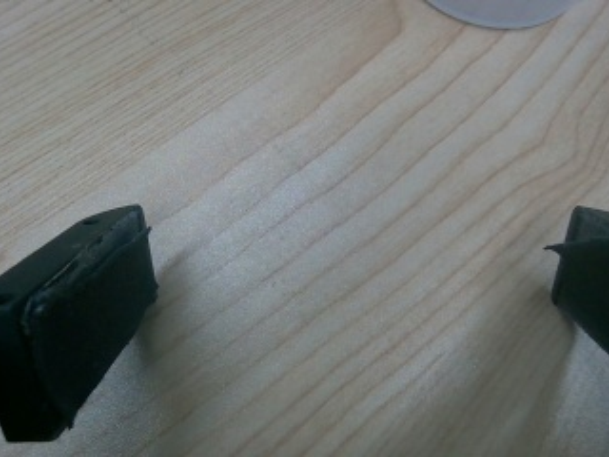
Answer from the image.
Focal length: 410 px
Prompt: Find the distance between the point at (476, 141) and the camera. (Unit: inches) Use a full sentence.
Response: The point at (476, 141) is at a depth of 4.3in.

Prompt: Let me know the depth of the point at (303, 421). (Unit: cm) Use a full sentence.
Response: The range from the camera to the point at (303, 421) is 8.6cm.

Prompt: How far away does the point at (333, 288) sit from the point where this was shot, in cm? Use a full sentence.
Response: Seen from the camera, the point at (333, 288) lies at a depth of 9.6cm.

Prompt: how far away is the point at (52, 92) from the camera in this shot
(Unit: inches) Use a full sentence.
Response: The point at (52, 92) appears at a camera distance of 4.8in.

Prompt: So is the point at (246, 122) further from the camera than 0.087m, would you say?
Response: yes

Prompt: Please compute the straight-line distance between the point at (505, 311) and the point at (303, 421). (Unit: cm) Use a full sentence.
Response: The straight-line distance between the point at (505, 311) and the point at (303, 421) is 5.1cm.

